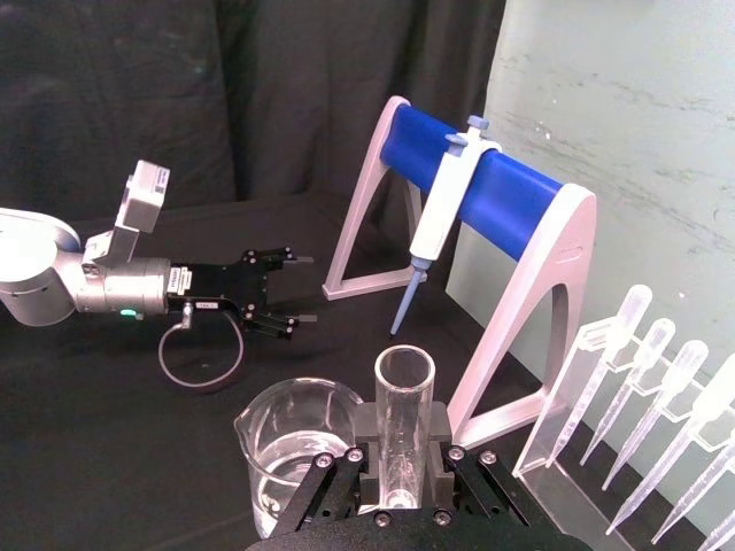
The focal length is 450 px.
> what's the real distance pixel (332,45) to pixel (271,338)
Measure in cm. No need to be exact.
53 cm
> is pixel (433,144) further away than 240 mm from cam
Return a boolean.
true
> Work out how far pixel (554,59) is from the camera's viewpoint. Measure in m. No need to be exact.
0.77 m
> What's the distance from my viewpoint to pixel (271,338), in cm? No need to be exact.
57 cm
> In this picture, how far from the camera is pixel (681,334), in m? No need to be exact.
0.67 m
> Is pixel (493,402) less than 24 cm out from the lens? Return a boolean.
false
